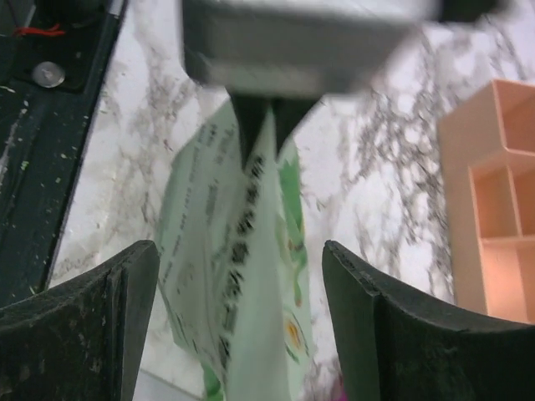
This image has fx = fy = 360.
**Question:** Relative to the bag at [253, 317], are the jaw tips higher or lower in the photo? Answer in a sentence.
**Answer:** In the photo, the jaw tips appear higher than the bag at [253, 317].

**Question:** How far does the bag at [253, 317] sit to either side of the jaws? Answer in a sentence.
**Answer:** Measured left/right from the fingertips, the bag sits 0.006 meters right.

